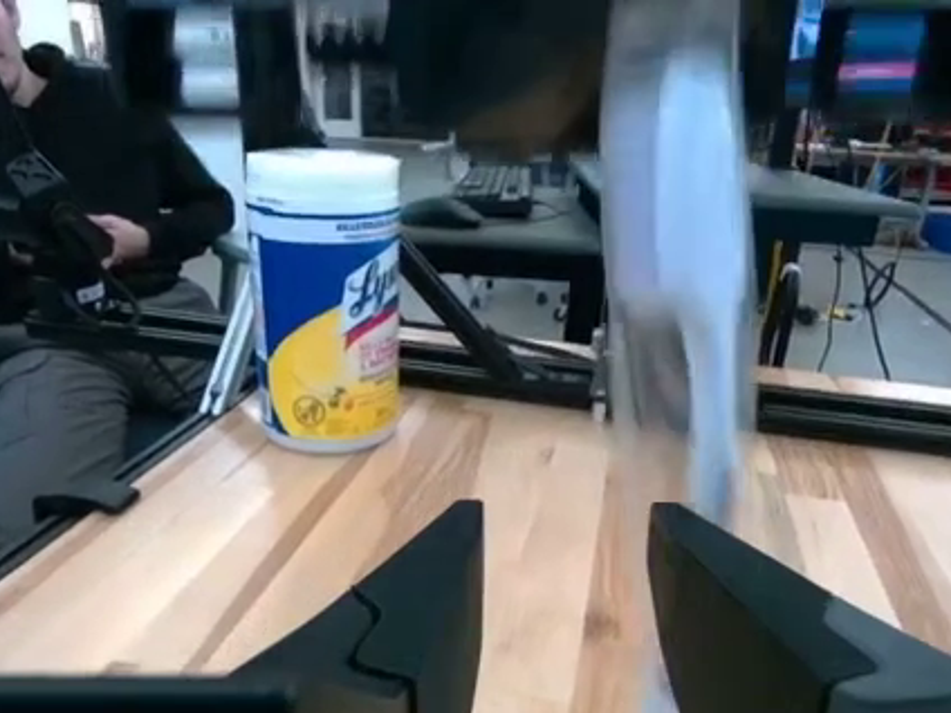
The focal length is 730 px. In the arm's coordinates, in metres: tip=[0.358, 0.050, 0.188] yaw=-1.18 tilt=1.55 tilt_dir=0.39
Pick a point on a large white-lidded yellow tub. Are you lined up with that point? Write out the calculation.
Large white-lidded yellow tub: at (326, 292)
Spot straight below the gripper: below the image
Error right in the image: about -0.127 m
Error up in the image: about 0.394 m
Image right, in the arm's axes = (cos(yaw), sin(yaw)) = (cos(-1.18), sin(-1.18)) = (0.381, -0.925)
Image up, in the arm's axes = (-sin(yaw), cos(yaw)) = (0.925, 0.381)
Move = error right * image right + error up * image up = -0.127 * (0.381, -0.925) + 0.394 * (0.925, 0.381) = (0.316, 0.268) m
New position = tip + move = (0.358, 0.050) + (0.316, 0.268) = (0.674, 0.318) m
Length of the move = sqrt(0.316^2 + 0.268^2) = 0.414 m
Lined up (within 0.02 m)? 0.414 >= 0.02, so no
